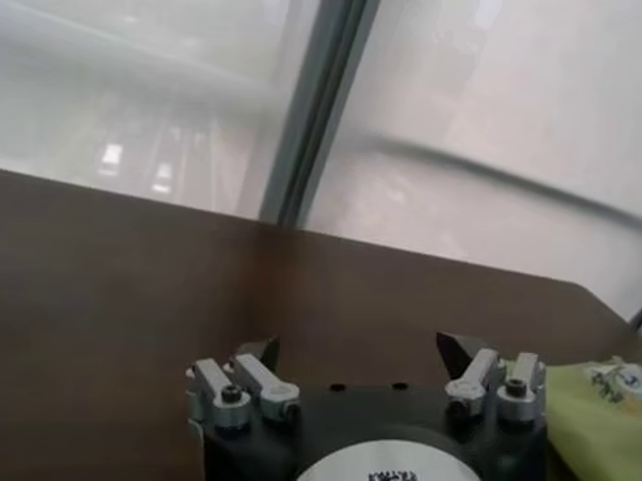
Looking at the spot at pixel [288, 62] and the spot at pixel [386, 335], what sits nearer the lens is the spot at pixel [386, 335].
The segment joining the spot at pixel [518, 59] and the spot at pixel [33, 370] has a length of 88.3 centimetres.
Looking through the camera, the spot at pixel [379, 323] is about 53.8 centimetres away.
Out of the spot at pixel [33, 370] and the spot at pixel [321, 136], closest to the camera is the spot at pixel [33, 370].
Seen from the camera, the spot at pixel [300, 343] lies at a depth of 46.3 centimetres.
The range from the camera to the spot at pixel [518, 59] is 80.6 centimetres.
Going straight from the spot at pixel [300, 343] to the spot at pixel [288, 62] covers 49.7 centimetres.
